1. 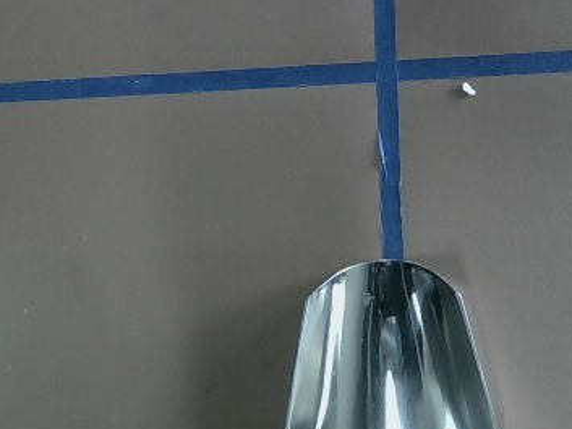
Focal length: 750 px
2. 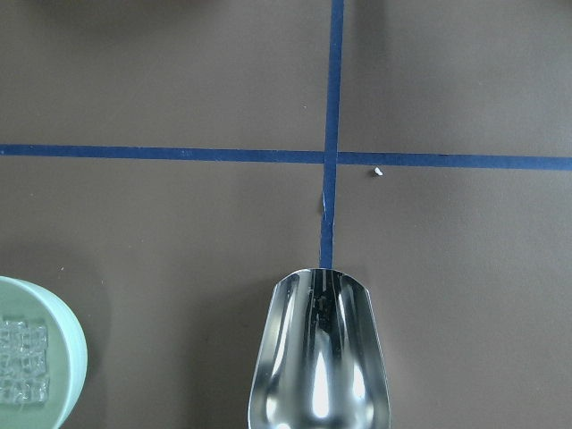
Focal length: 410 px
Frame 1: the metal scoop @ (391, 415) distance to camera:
0.335 m
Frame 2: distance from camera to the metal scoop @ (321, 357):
0.302 m
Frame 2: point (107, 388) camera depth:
0.342 m
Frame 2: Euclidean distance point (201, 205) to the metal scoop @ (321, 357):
0.154 m
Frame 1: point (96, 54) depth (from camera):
0.381 m
